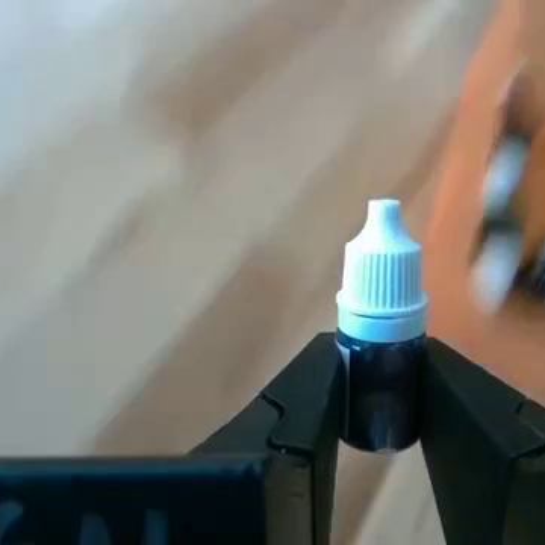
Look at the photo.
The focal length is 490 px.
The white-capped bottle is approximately 17 mm in width.
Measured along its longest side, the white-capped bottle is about 47 mm.
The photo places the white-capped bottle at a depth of 88 mm.
